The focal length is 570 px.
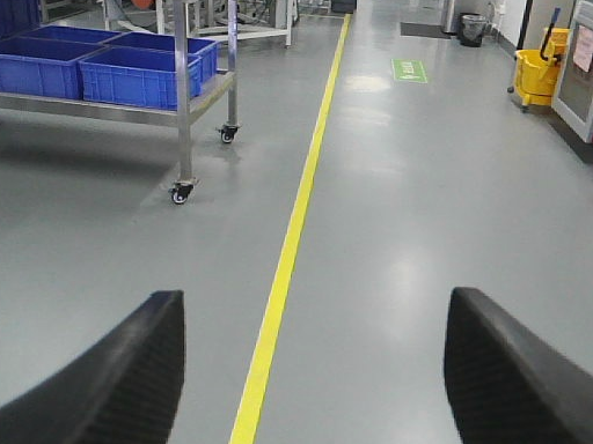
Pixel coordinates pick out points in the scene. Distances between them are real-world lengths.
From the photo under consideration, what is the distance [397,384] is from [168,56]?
167.5cm

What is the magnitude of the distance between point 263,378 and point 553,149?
2409 mm

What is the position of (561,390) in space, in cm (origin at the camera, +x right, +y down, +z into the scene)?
(3.8, 2.4, 8.3)

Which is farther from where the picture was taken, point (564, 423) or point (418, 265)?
point (418, 265)

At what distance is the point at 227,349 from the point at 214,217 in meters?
0.768

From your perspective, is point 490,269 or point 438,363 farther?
point 490,269

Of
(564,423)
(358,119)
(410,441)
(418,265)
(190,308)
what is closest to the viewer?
(564,423)

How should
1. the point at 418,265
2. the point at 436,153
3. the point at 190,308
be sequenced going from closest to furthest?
the point at 190,308 → the point at 418,265 → the point at 436,153

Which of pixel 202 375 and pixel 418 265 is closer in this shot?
pixel 202 375

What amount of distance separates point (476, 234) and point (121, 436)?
2342mm

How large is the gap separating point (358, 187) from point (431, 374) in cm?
118.4

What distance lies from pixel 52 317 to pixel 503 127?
9.192 feet

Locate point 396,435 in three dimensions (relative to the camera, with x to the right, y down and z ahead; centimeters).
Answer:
(24.1, 51.2, 140.8)

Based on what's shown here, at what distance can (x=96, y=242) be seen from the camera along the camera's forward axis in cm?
209.9

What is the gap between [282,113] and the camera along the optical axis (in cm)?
349.2

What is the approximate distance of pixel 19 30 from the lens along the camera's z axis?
2704 mm

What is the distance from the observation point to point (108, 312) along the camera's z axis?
1755 mm

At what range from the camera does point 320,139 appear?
10.356 feet

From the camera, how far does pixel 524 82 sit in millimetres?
3760

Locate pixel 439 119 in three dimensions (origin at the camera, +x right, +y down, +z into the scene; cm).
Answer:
(90.9, -65.3, 358.2)

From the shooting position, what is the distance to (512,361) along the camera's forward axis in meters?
0.093

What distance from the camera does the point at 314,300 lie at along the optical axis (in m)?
1.858

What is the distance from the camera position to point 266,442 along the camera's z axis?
1.374 meters
